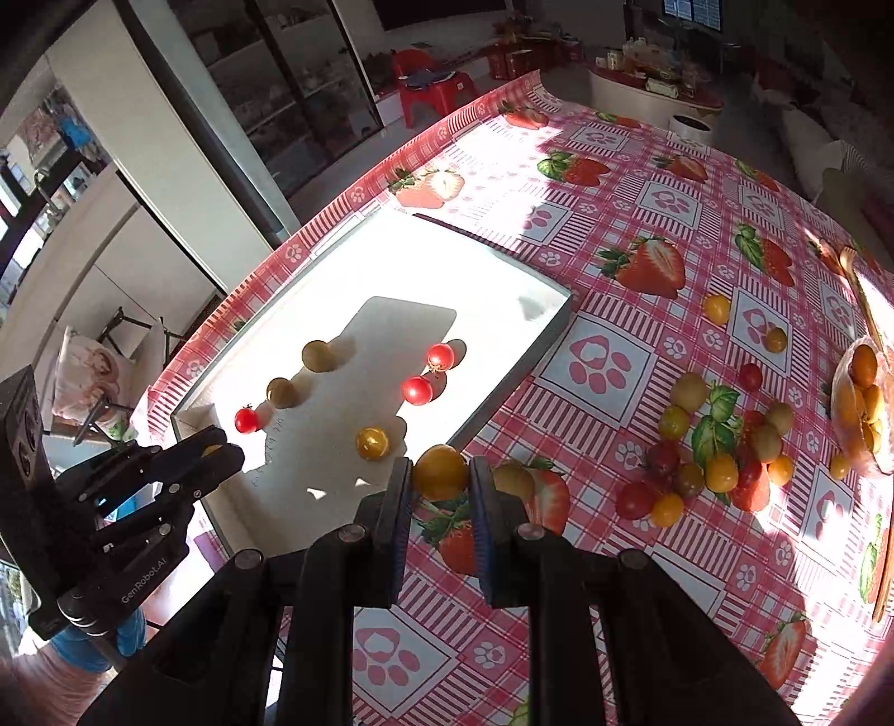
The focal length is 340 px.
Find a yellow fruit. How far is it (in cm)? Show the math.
Location: (439, 472)
Opposite edges: (423, 496), (458, 453)
Span in pixels = sqrt((458 - 423)^2 + (496 - 453)^2) = 55 px
Physical span ≈ 2.1 cm
Depth = focal length * physical span / span in pixels = 340 * 2.1 / 55 = 13.0 cm
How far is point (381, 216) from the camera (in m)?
0.30
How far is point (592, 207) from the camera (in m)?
0.29
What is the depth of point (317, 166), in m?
1.54
